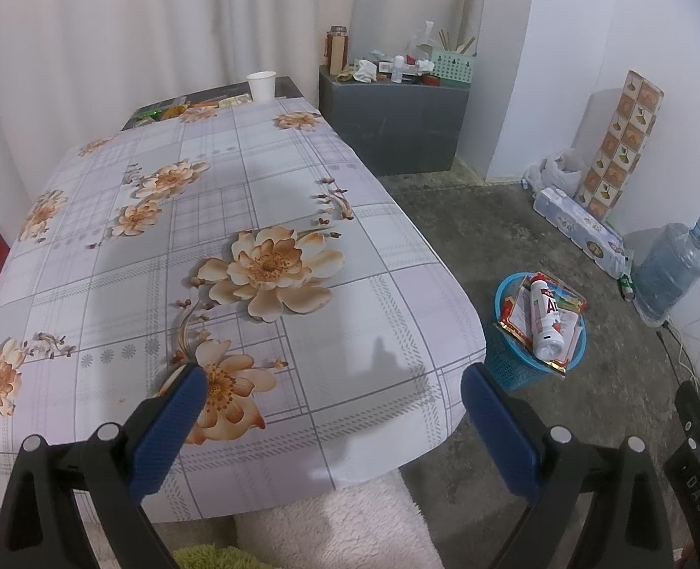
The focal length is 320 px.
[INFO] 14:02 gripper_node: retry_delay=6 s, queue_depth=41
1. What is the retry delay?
6 s
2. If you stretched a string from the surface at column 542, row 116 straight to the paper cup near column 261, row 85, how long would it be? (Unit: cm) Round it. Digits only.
120
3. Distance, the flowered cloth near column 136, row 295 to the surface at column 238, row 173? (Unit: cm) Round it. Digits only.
21
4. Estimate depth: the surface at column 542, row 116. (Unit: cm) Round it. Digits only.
107
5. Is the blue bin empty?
No, there's trash in it
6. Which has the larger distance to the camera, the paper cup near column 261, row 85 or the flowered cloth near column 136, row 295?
paper cup
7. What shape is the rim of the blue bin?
Round
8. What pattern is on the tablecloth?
Large flowers over plaid lines
